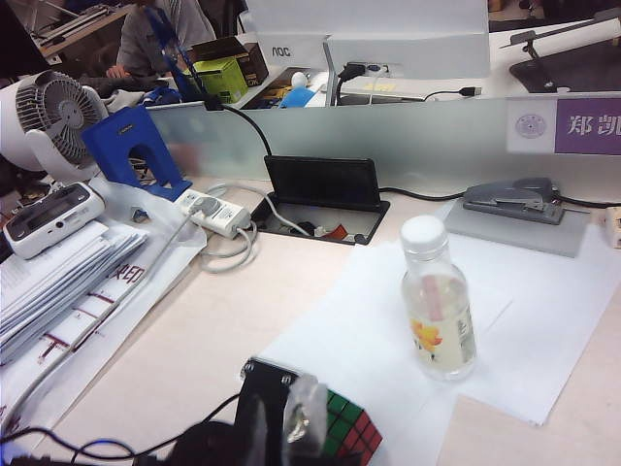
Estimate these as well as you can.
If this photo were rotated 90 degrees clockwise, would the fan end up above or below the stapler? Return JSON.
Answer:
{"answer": "above"}
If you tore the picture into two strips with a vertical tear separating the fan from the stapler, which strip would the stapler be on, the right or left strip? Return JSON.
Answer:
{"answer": "right"}
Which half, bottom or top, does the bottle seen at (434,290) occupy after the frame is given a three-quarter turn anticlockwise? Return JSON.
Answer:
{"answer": "bottom"}
